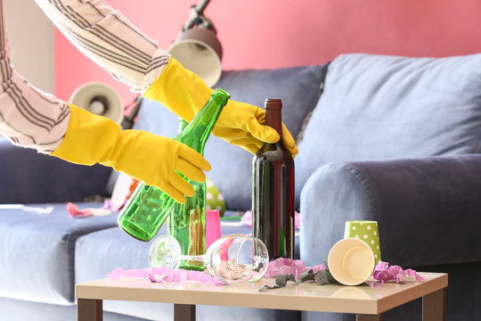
Q1. Quick one: depth of the pink paper scrap at pixel (166,275)?
A1. Roughly 1.99 m.

Q2. How far from the overturned wine glass at pixel (217,257) is the yellow rubber glove at pixel (131,153)?
A2. It comes to 0.25 m.

Q3. How far is point (383,106) from me, looking through this camera?
A3. It's roughly 3.03 m from the lens.

Q4. In the actual world, the green glass bottle at pixel (152,197) is how far from the pink paper scrap at pixel (166,275)?
A4. I get 0.15 m.

